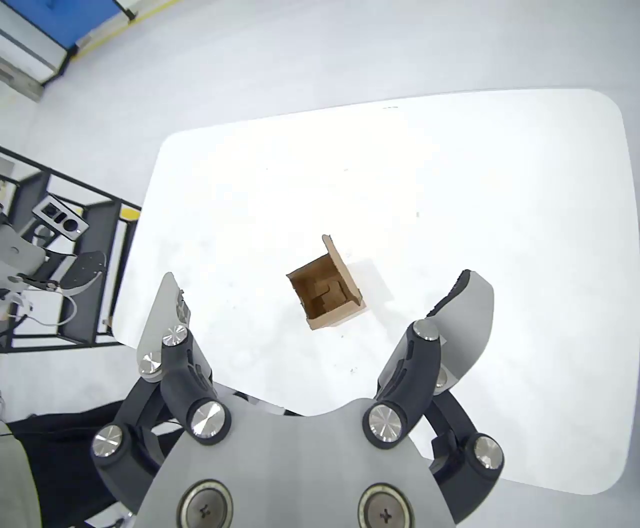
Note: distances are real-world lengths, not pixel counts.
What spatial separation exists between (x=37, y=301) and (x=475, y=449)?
2.935 metres

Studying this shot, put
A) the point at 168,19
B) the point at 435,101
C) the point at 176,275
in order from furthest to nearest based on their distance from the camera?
the point at 168,19, the point at 176,275, the point at 435,101

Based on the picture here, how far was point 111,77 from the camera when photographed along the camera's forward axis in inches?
81.87

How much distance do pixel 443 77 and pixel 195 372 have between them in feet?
5.154

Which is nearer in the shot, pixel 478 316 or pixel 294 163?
pixel 478 316

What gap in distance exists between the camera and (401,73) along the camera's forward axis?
46.78 inches

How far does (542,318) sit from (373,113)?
450 millimetres

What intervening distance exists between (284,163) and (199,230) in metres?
0.250

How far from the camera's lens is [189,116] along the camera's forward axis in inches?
63.83

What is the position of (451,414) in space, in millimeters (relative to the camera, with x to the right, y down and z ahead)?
(49, 52, 77)

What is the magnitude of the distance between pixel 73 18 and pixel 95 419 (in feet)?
11.855

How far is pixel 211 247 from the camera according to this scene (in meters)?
0.543

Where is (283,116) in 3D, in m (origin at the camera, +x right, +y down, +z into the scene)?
(-0.052, -0.326, 0.546)

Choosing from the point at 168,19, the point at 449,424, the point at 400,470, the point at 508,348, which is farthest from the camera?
the point at 168,19

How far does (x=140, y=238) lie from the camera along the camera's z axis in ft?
2.076

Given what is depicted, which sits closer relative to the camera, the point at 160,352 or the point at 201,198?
the point at 160,352

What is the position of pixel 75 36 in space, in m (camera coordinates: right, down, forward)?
(-2.429, -2.369, 2.243)

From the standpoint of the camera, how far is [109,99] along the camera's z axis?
2.001 meters

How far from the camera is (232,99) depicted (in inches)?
60.33

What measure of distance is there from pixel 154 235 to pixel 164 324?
0.625 m

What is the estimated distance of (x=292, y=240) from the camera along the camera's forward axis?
475 mm

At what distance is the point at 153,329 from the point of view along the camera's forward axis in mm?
92
